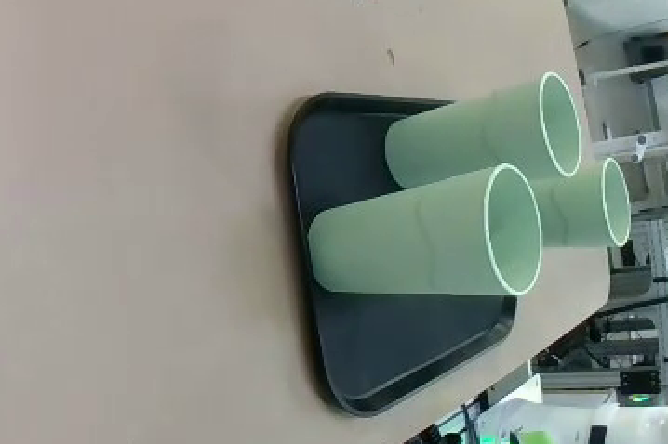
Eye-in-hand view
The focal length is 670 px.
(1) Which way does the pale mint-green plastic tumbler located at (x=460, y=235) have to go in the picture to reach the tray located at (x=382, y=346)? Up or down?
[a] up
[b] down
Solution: b
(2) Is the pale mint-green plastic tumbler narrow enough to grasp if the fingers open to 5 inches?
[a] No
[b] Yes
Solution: b
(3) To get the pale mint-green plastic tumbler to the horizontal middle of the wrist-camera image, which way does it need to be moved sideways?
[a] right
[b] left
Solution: b
